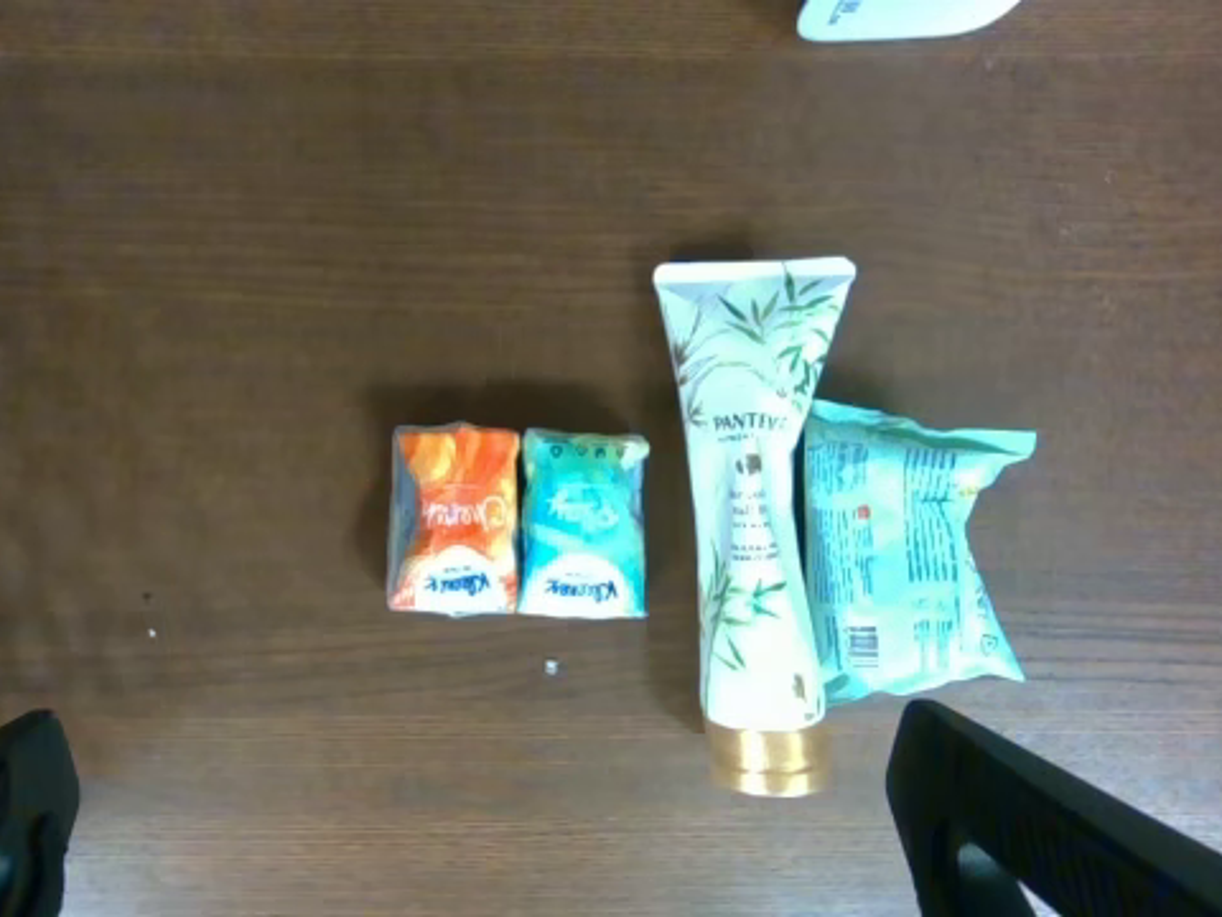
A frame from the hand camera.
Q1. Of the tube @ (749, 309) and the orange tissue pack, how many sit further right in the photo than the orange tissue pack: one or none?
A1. one

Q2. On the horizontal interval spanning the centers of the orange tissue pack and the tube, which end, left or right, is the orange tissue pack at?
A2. left

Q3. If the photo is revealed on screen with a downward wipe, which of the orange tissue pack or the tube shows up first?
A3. the tube

